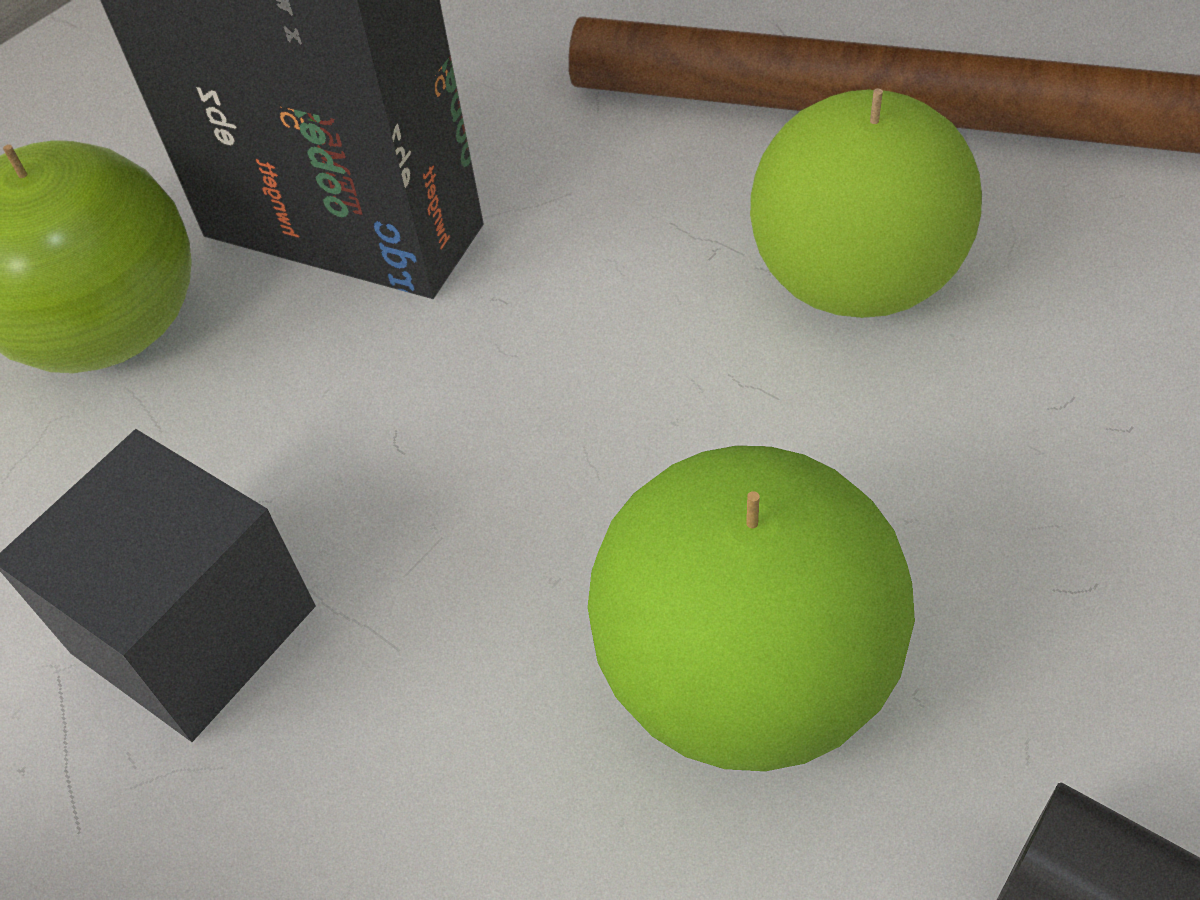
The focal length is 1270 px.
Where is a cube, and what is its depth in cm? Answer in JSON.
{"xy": [161, 581], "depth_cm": 30.0}
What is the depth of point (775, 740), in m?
0.271
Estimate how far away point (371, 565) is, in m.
0.355
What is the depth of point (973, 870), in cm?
29.2
